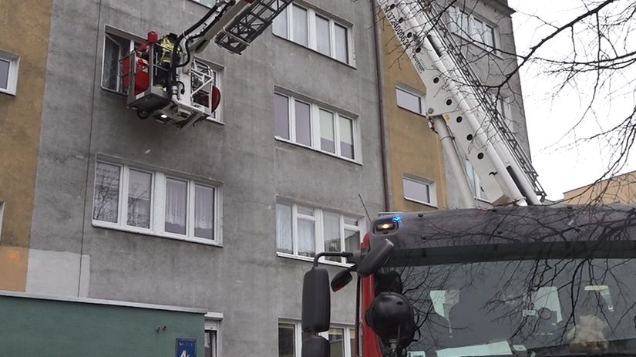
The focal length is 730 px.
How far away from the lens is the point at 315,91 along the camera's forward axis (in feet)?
55.8

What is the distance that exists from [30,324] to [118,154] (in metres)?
5.30

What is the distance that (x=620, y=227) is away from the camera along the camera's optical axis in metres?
5.21

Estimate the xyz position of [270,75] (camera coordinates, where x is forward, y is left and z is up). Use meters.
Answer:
(16.02, 1.04, 2.24)

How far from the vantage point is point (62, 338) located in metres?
8.08

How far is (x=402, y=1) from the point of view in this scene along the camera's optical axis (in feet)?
28.9

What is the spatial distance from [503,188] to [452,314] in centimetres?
283

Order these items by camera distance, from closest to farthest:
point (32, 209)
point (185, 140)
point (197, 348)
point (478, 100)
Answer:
point (478, 100)
point (197, 348)
point (32, 209)
point (185, 140)

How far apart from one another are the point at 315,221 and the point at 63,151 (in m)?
5.83

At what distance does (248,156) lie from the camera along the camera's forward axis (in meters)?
14.9

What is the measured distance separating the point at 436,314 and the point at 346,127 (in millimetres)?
12901

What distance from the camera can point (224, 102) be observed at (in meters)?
14.9

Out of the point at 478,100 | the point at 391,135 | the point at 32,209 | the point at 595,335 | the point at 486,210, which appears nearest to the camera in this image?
the point at 595,335

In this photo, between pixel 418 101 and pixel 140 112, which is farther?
pixel 418 101

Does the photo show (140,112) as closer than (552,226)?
No

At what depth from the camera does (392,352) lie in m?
4.86

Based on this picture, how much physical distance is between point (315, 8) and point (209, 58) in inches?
161

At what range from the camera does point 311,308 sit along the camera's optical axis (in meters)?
5.00

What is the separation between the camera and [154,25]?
14.3m

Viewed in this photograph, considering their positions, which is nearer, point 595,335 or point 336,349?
point 595,335

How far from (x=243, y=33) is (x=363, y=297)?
9453 millimetres

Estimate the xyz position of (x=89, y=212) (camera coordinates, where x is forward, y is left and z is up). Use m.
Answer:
(12.03, 3.74, -0.56)

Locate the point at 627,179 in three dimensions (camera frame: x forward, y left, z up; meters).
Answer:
(6.14, -2.58, -0.01)
